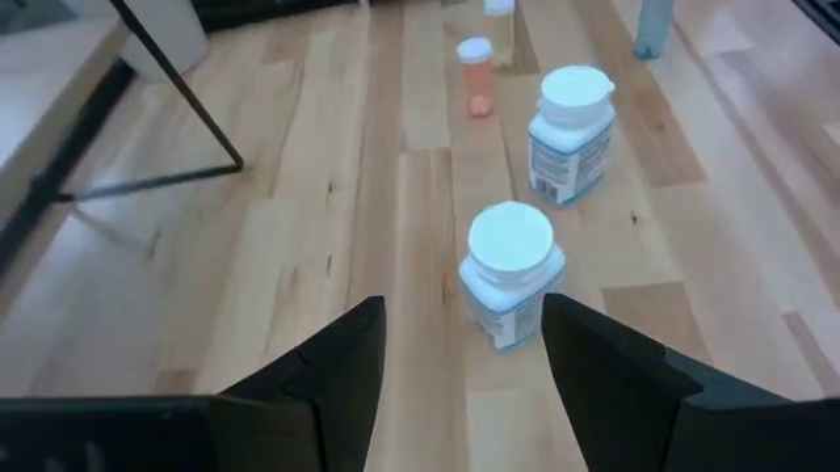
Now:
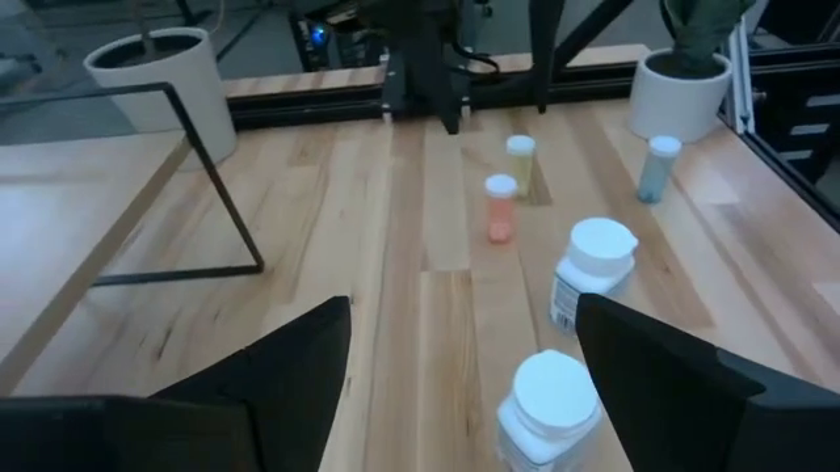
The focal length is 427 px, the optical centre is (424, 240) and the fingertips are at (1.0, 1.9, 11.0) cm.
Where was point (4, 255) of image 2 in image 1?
out of view
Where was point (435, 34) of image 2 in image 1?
out of view
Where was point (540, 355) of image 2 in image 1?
[497, 207]
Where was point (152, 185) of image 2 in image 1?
[84, 75]
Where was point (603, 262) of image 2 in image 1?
[575, 112]
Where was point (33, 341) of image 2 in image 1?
out of view
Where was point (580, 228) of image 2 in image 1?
[553, 78]
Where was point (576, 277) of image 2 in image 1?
[549, 134]
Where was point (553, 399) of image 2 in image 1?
[510, 246]
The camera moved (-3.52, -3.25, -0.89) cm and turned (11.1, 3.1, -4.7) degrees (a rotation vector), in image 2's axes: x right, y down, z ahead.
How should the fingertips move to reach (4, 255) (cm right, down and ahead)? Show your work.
In image 1: out of view, so can't triangulate
Depth by eye: about 21.5 cm
Right of the camera: about -21.4 cm
Down from the camera: about 0.7 cm
From the fingertips = (right, down, depth) - fingertips = (-21.4, 0.7, 21.5) - (1.0, 1.9, 11.0) = (-22.4, -1.2, 10.5) cm
Would closing now pinch that exact spot? no
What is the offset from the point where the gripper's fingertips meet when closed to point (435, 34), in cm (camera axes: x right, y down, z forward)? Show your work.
In image 1: out of view, so can't triangulate
Depth by eye: about 22.9 cm
Right of the camera: about 0.6 cm
Down from the camera: about -11.2 cm
From the fingertips = (right, down, depth) - fingertips = (0.6, -11.2, 22.9) - (1.0, 1.9, 11.0) = (-0.4, -13.1, 11.9) cm
Would closing now pinch that exact spot? no
